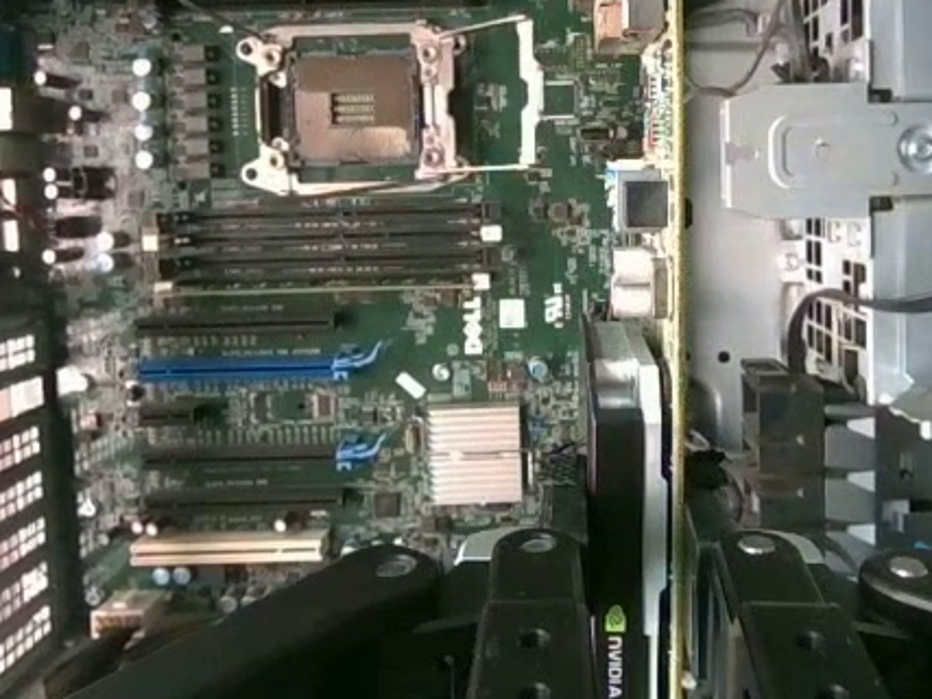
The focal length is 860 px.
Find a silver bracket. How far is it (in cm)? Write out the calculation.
Pixel: (813, 151)
Edges: (836, 83), (840, 216)
Span in the image = √((840 − 836)² + (216 − 83)²) = 133 px
True span ≈ 4.8 cm
Depth = focal length × true span / span in the image = 860 × 4.8 / 133 = 31.0 cm
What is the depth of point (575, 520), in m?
0.122
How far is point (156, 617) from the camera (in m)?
0.384
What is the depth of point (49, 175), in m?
0.373
